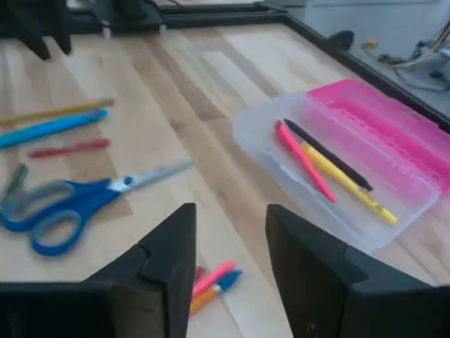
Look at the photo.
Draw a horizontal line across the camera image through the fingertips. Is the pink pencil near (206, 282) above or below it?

Below.

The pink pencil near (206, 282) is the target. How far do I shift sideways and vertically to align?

Left 7 millimetres, down 133 millimetres.

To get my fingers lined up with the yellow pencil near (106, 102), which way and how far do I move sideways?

Left 141 millimetres.

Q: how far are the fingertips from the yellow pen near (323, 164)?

309 millimetres.

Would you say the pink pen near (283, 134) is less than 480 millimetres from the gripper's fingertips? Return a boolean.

True

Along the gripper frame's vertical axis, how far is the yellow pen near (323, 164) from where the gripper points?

Down 85 millimetres.

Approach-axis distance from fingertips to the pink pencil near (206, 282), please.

120 millimetres.

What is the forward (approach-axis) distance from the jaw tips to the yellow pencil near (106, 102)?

341 millimetres.

